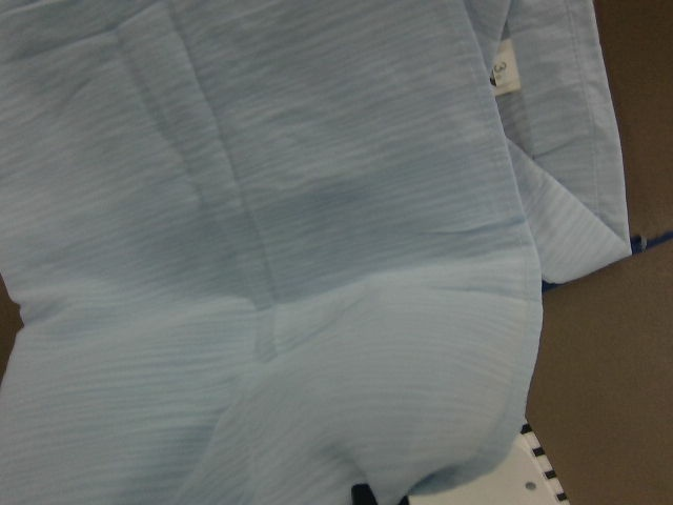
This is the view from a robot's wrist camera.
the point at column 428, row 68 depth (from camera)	0.258 meters
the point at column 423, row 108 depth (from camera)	0.263 meters
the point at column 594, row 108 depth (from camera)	0.254 meters
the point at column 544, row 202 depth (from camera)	0.269 meters
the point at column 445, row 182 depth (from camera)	0.268 meters
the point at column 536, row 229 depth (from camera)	0.272 meters
